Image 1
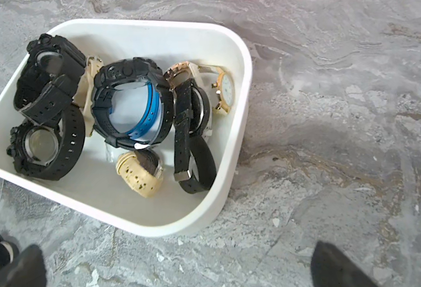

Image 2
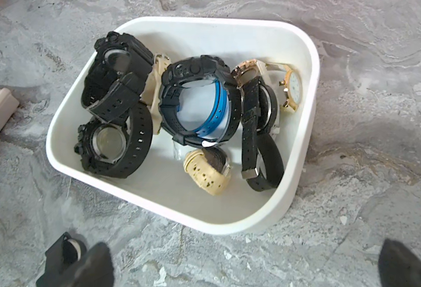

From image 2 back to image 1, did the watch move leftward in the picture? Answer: yes
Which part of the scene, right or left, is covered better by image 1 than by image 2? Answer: right
